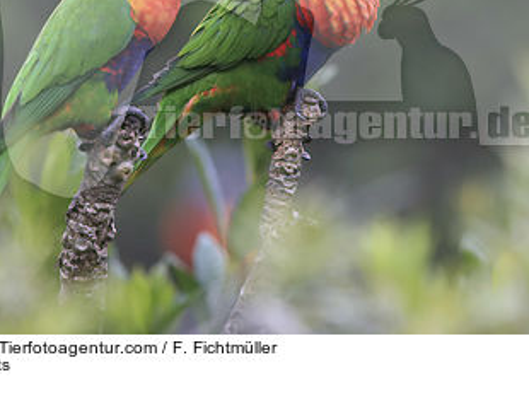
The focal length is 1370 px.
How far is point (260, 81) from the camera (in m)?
0.804
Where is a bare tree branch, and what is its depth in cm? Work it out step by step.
Location: (277, 198)
Endpoints: (236, 333), (308, 94)
Size in pixels = sqrt((308 - 236)^2 + (333 - 94)^2) = 250 px
True size ≈ 13.8 cm
Distance = focal length * true size / size in pixels = 1370 * 13.8 / 250 = 75.6 cm
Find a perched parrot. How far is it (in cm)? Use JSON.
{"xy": [101, 38], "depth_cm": 77.5}
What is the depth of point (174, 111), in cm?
79.0
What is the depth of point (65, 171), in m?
0.819
